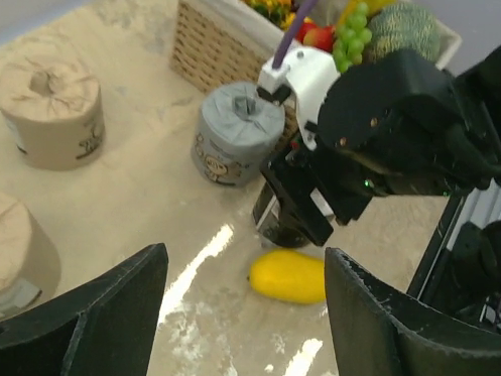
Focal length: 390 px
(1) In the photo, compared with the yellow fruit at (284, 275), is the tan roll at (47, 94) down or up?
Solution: up
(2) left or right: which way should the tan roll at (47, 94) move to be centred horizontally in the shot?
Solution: right
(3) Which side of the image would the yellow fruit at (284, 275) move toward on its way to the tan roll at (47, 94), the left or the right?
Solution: left
